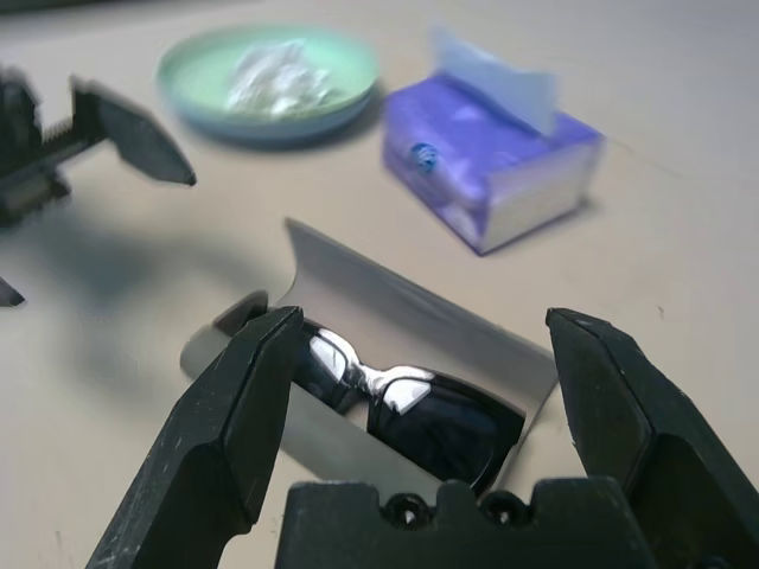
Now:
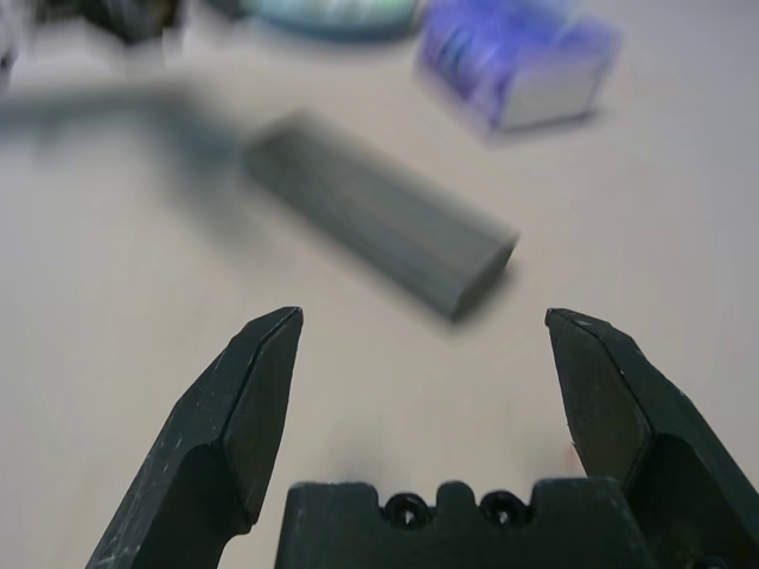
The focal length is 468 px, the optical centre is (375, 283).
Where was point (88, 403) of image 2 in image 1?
out of view
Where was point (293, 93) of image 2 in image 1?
[241, 238]
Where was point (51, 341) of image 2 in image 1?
out of view
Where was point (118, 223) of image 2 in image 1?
[34, 495]
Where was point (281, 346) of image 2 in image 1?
on the gripper
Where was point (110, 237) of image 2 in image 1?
[25, 522]
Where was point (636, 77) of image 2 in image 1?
[619, 142]
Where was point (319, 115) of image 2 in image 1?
[274, 266]
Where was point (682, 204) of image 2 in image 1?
[703, 320]
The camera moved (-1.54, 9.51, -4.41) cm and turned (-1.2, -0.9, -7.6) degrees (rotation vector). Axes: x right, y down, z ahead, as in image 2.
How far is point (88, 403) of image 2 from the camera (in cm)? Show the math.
In image 1: out of view, so can't triangulate
Depth ≈ 17.5 cm
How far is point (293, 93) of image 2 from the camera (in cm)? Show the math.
In image 1: (241, 238)
Lens distortion: small
With the camera's turn undone = (241, 238) rotated by (1.2, 0.9, 7.6) degrees = (256, 211)
Disparity in y = 211 − 93 = 118 px
Pixels from centre = 211 − 283 = -72 px
Depth = (focal length × move down − pixels from centre × move ahead) / disparity = (468 × 9.51 − (-72) × (-4.41)) / 118 = (4450.68 − 317.52) / 118 = 4133.16 / 118 = 35.0 cm
